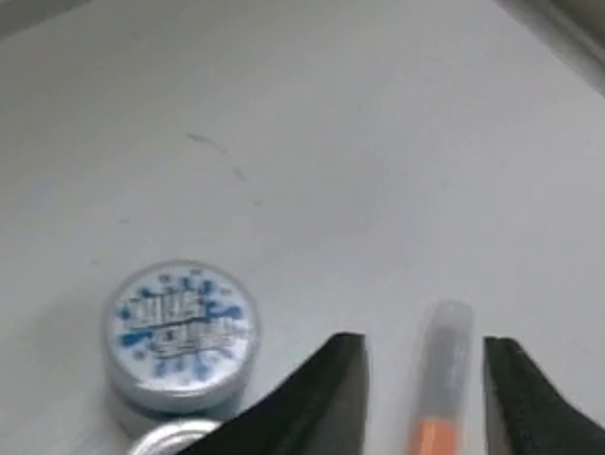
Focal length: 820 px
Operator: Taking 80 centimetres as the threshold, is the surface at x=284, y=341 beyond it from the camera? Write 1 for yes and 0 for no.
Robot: 0
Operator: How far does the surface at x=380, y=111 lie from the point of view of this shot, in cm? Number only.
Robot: 52.8
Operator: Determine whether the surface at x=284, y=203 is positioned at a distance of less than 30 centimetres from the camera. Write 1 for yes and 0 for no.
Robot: 0
